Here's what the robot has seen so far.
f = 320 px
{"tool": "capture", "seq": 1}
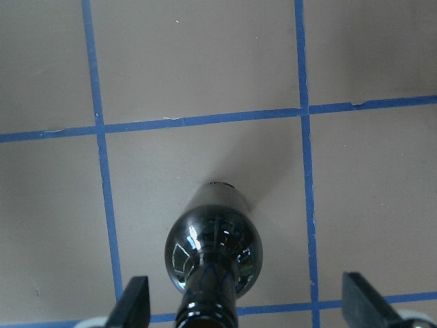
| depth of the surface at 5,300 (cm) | 40 |
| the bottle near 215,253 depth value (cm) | 20 |
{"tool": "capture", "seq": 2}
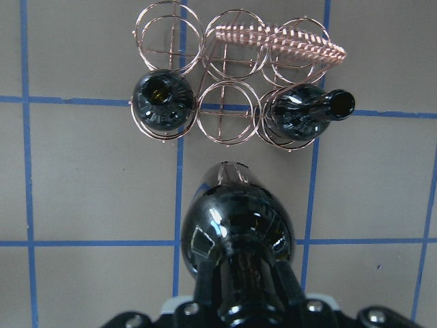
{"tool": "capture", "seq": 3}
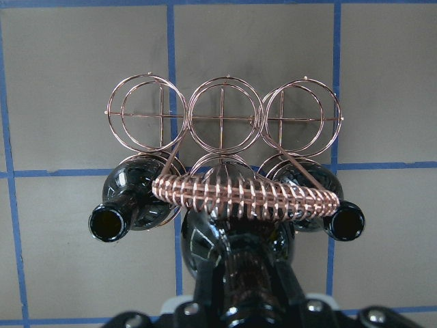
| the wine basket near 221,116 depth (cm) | 46 |
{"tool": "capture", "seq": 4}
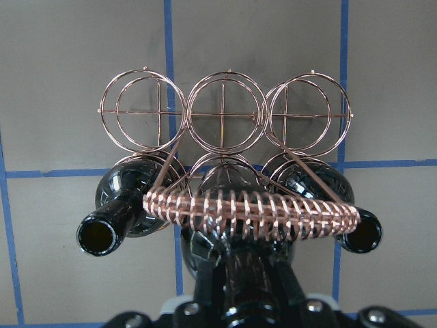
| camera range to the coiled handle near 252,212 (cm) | 13 |
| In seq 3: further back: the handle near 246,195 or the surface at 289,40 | surface at 289,40 |
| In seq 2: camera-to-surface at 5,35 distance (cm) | 48 |
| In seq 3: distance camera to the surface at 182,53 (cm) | 45 |
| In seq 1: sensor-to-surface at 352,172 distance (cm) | 37 |
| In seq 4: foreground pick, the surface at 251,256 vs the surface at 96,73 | surface at 251,256 |
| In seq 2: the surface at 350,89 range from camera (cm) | 55 |
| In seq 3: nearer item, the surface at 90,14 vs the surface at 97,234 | surface at 97,234 |
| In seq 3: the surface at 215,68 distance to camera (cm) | 45 |
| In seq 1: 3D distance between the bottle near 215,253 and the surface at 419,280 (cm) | 32 |
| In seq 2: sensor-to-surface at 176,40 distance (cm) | 51 |
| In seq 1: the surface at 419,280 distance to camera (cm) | 39 |
